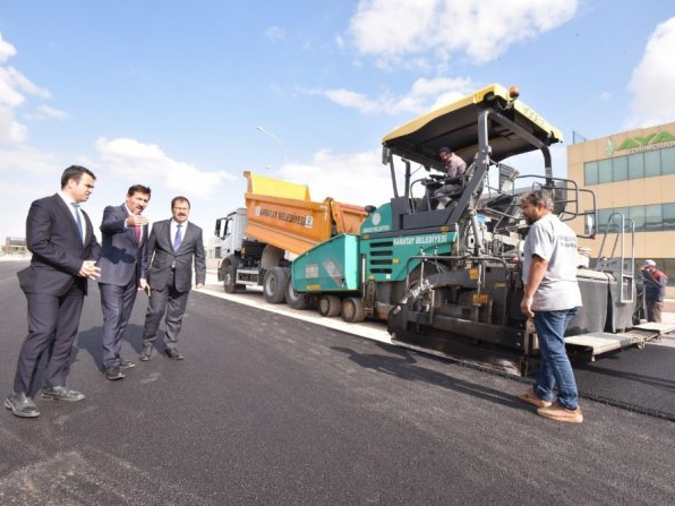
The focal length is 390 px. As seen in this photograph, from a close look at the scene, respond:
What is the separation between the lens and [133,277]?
3478mm

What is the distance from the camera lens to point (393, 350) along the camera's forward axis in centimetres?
478

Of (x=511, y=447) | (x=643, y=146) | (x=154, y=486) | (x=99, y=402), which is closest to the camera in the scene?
(x=154, y=486)

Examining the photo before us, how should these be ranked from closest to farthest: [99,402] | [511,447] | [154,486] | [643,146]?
[154,486] → [511,447] → [99,402] → [643,146]

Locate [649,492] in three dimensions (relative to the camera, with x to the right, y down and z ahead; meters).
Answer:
(1.49, 1.14, 1.89)

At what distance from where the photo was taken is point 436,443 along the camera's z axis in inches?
90.6

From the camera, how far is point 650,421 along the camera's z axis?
280cm

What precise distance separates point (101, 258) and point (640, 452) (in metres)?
4.10

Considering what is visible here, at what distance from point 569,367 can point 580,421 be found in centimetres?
36

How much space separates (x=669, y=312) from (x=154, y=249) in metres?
14.6

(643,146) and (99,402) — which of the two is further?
(643,146)

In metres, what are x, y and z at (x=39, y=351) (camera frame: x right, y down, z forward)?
(-1.97, 0.65, 2.52)

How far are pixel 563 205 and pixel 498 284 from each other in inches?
77.5

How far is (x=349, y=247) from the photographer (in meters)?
6.65

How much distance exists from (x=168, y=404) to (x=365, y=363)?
2.02m

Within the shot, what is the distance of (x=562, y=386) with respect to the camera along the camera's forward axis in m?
2.78

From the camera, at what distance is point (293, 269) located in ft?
27.3

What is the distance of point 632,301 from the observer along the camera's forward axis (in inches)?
188

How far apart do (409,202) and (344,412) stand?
11.8 ft

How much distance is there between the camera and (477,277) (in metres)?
4.28

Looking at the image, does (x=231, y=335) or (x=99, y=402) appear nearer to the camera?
(x=99, y=402)

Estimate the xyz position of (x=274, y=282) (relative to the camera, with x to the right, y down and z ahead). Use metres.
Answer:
(-1.49, 0.70, 9.15)

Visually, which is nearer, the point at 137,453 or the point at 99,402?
the point at 137,453
